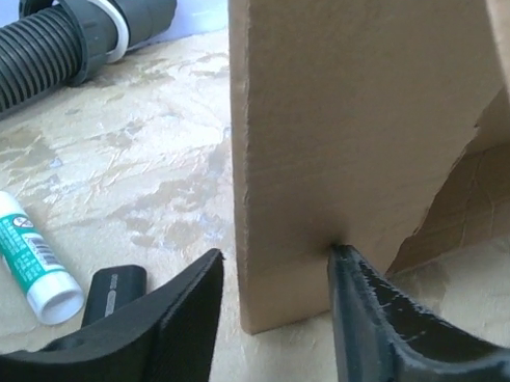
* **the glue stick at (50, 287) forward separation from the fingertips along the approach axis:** 1.1 cm
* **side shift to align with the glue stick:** Left: 10.1 cm
